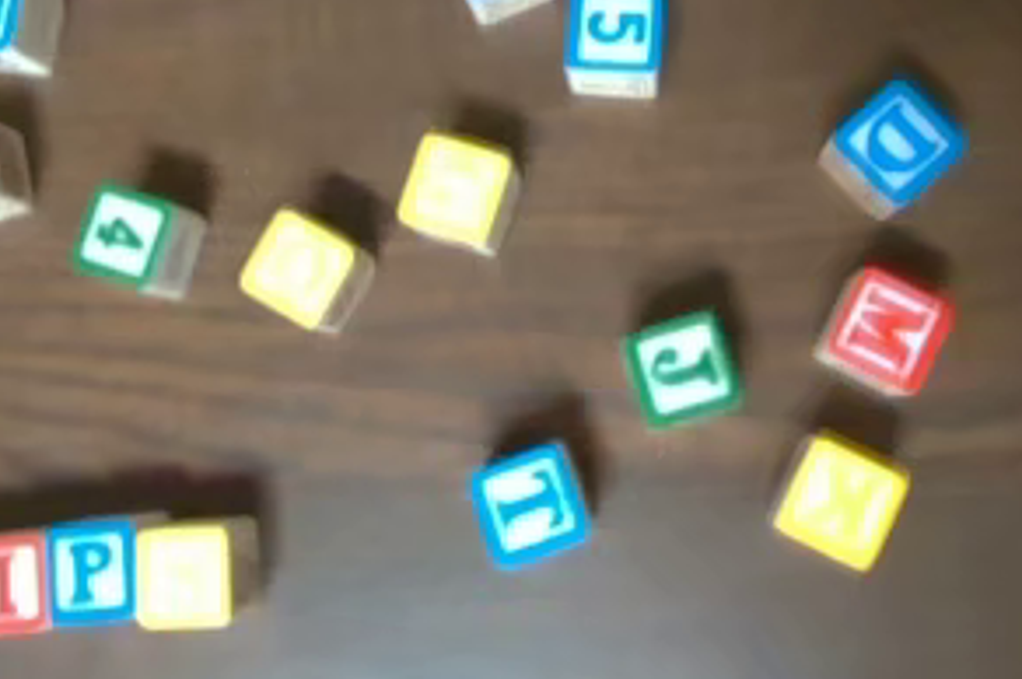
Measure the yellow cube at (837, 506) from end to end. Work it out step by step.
True size ~ 3.2 cm
Edges: (816, 550), (865, 453)
Size in the image = sqrt((865 - 816)**2 + (550 - 453)**2) = 109 px
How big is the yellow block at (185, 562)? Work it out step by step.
True size ~ 3.1 cm
Edges: (185, 526), (185, 628)
Size in the image = 628 - 526 = 102 px
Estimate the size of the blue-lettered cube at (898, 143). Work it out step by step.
True size ~ 3.8 cm
Edges: (848, 194), (937, 105)
Size in the image = sqrt((937 - 848)**2 + (194 - 105)**2) = 126 px
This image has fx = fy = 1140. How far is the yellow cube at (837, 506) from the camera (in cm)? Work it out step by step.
Depth = focal length * true size / size in the image = 1140 * 3.2 / 109 = 33.5 cm
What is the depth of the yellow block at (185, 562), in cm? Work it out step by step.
Depth = focal length * true size / size in the image = 1140 * 3.1 / 102 = 34.6 cm
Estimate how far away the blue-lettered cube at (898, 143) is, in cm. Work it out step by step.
Depth = focal length * true size / size in the image = 1140 * 3.8 / 126 = 34.4 cm
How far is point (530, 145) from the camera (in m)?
0.398
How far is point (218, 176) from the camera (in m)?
0.410
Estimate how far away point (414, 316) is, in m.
0.394
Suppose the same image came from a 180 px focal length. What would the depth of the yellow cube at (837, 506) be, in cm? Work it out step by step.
Depth = focal length * true size / size in the image = 180 * 3.2 / 109 = 5.3 cm
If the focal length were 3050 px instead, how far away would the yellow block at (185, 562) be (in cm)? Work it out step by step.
Depth = focal length * true size / size in the image = 3050 * 3.1 / 102 = 92.7 cm
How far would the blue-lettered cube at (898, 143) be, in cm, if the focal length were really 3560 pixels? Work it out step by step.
Depth = focal length * true size / size in the image = 3560 * 3.8 / 126 = 107.4 cm
